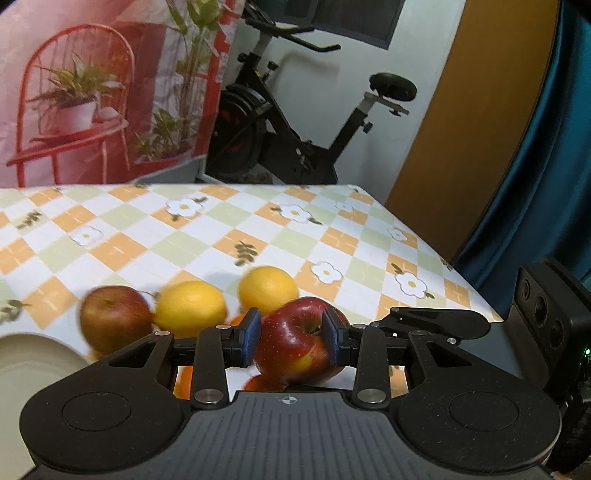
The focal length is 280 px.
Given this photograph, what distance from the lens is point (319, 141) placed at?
143.7 centimetres

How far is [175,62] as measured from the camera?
0.799 meters

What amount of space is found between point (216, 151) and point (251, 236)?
1.163 metres

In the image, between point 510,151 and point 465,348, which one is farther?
point 510,151

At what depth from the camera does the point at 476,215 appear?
75.7 centimetres

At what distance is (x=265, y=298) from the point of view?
0.242m

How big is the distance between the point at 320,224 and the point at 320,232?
1.00 inches

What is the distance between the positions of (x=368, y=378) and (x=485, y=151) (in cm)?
89.3

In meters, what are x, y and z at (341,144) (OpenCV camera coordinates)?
(0.226, -0.461, 1.139)

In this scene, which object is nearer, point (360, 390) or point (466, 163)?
point (360, 390)

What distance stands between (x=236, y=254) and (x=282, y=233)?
0.298ft

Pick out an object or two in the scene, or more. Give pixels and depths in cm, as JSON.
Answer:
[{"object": "glossy dark-red apple", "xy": [298, 342], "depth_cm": 14.8}]

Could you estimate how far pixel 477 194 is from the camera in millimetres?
726

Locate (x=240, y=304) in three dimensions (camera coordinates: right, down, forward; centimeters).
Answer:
(-4.7, 5.3, 25.9)

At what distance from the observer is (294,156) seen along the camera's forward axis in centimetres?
123.6

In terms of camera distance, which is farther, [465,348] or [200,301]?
[200,301]

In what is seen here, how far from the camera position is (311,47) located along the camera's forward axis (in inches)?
44.74

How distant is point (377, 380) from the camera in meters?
0.065
